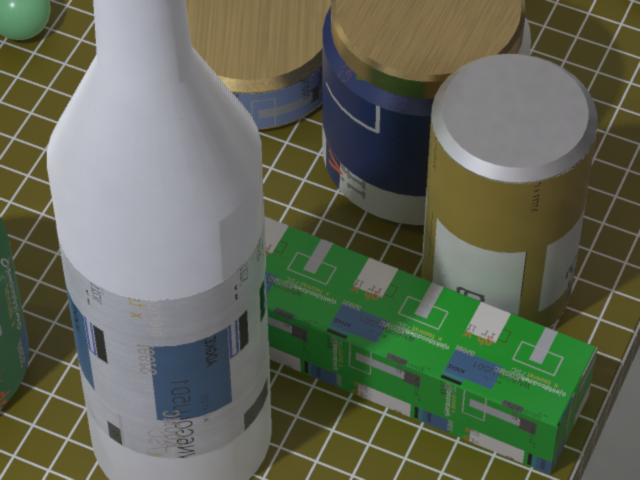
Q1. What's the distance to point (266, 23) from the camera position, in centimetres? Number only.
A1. 101.9

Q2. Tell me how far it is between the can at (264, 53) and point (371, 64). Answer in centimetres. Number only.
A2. 10.3

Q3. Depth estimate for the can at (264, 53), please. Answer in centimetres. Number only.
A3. 100.8

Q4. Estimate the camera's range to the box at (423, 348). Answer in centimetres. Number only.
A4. 90.8

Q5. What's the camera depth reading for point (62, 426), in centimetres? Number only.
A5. 93.2

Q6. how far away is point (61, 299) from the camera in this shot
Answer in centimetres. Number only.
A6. 97.0

